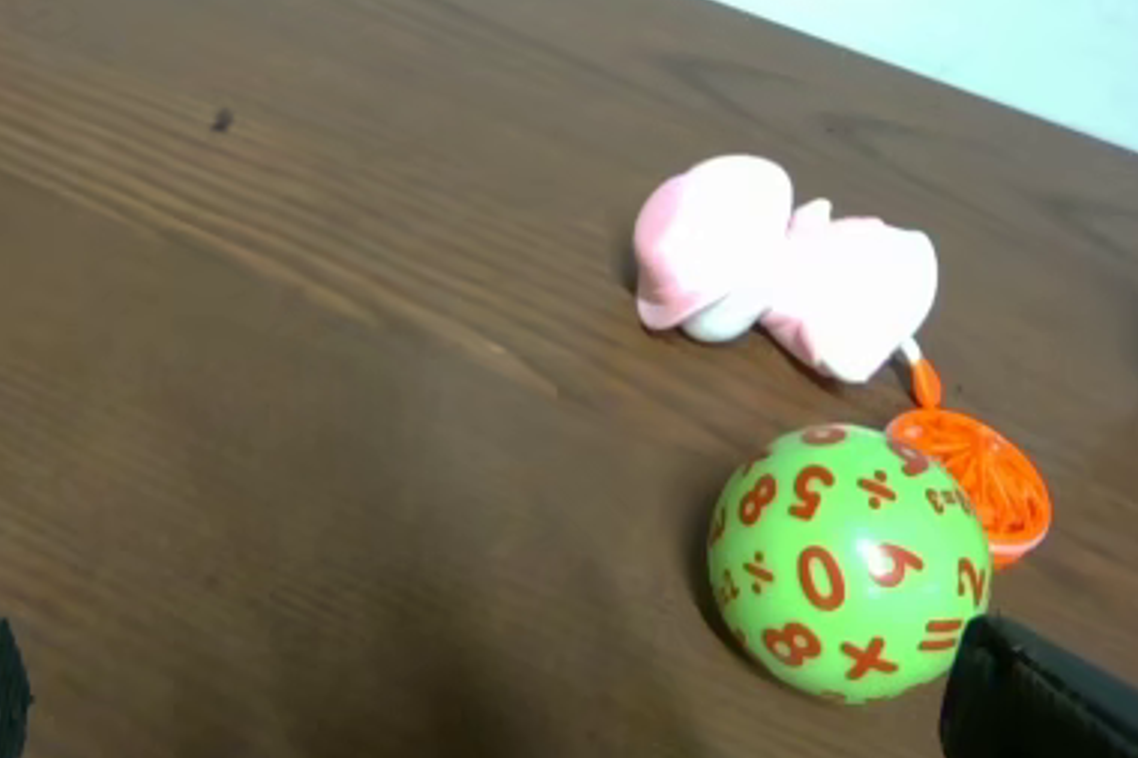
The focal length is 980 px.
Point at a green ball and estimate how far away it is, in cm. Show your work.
Location: (852, 573)
Opposite edges: (785, 678), (907, 447)
Size in the image = √((907 - 785)² + (678 - 447)²) = 261 px
Physical size ≈ 6.1 cm
Distance = focal length · physical size / size in the image = 980 · 6.1 / 261 = 22.9 cm
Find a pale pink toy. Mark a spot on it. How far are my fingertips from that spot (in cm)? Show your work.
Where the fingertips would meet: at (457, 669), depth ≈ 9.5 cm
Pale pink toy: at (816, 277), depth ≈ 32.7 cm
Ahead = object depth - fingertip depth = 32.7 - 9.5 = 23.2 cm
Right of the fingertips ≈ 11.8 cm
Down from the fingertips ≈ -5.0 cm
Total distance = √(ahead² + right² + down²) = √(23.2² + 11.8² + (-5.0)²) = 26.5 cm
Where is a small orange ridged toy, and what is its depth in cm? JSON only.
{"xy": [1004, 492], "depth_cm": 28.3}
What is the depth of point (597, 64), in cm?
47.6
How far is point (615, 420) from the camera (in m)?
0.305
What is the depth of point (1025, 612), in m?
0.286
